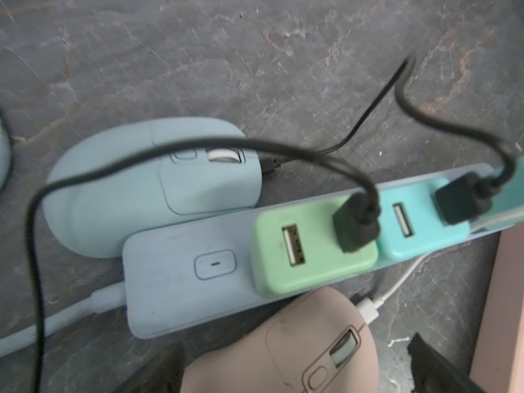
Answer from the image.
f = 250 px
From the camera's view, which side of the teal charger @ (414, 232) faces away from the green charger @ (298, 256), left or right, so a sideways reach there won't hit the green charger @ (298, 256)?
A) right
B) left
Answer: A) right
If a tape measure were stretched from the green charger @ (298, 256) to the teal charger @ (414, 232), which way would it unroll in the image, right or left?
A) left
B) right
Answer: B) right
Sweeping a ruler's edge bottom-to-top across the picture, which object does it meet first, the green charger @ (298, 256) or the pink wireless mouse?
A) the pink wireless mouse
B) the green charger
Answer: A) the pink wireless mouse
